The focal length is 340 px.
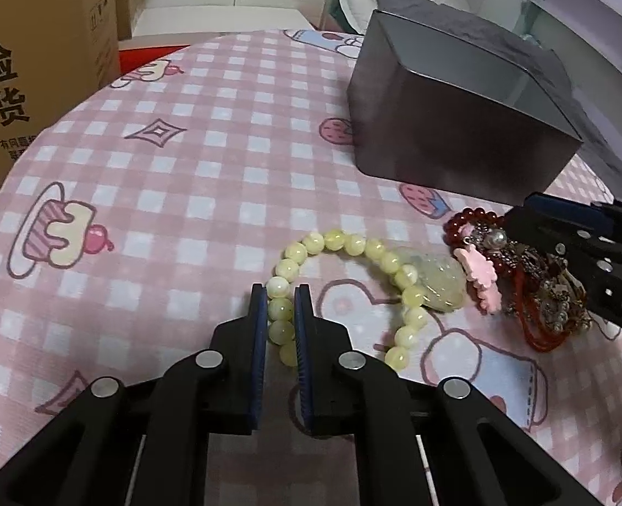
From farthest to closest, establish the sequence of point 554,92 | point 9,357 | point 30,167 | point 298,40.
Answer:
point 554,92
point 298,40
point 30,167
point 9,357

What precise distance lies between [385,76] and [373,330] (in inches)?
4.72

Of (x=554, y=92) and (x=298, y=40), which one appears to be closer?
(x=298, y=40)

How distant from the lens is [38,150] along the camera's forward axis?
13.9 cm

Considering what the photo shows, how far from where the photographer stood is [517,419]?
0.413 feet

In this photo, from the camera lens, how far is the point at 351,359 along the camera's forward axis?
3.18 inches

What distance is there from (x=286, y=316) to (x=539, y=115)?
231 millimetres

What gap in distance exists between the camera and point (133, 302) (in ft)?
0.386

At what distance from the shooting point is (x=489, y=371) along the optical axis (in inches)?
5.41

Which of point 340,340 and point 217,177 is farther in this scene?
point 217,177

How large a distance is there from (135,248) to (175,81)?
13.1 centimetres

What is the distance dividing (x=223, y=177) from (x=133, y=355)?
0.095m

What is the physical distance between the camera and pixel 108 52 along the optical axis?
62.4 centimetres

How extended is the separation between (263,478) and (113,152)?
0.545ft

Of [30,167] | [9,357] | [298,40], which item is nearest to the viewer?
[9,357]

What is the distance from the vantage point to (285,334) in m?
0.123

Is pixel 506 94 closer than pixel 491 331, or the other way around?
pixel 491 331

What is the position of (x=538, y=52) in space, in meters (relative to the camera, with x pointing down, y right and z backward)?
(-0.861, 1.089, -1.104)

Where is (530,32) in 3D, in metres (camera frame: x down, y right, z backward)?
(-1.174, 1.301, -1.329)

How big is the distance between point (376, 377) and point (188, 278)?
3.38 inches

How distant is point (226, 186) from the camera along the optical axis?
15.8cm

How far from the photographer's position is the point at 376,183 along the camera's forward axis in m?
0.184

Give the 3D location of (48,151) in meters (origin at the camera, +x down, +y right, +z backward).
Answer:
(-0.052, -0.144, -0.140)
